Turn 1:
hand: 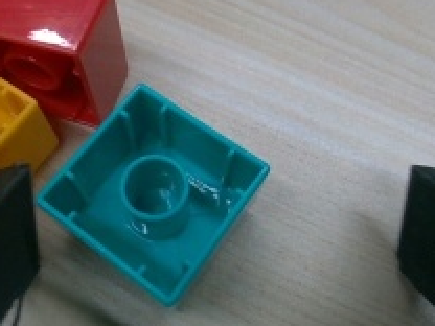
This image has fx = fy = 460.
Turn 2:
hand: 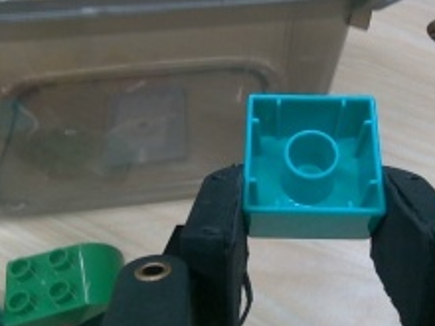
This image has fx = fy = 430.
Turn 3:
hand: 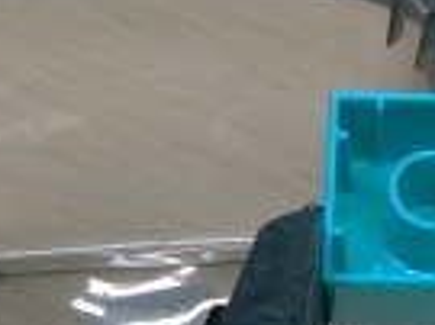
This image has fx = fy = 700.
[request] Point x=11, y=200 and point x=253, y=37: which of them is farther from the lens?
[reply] point x=11, y=200
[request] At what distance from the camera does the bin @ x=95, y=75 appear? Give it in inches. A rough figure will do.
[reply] about 11 inches
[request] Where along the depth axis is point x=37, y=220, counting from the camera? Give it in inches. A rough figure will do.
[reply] about 13 inches
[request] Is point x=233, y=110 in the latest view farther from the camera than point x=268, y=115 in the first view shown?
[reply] yes
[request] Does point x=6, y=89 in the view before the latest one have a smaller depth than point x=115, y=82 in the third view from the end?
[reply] no
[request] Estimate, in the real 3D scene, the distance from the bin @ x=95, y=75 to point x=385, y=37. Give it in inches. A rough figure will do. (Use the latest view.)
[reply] about 4 inches
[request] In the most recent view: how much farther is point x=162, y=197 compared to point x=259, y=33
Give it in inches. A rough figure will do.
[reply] about 2 inches
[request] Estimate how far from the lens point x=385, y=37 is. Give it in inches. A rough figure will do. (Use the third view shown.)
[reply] about 10 inches
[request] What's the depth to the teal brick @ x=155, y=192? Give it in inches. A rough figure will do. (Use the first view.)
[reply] about 4 inches
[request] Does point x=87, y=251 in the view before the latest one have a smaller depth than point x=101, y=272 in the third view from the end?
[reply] no
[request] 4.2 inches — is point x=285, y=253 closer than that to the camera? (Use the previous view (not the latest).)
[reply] no
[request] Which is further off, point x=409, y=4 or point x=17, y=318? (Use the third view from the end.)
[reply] point x=409, y=4
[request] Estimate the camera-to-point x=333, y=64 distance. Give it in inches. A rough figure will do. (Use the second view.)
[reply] about 7 inches
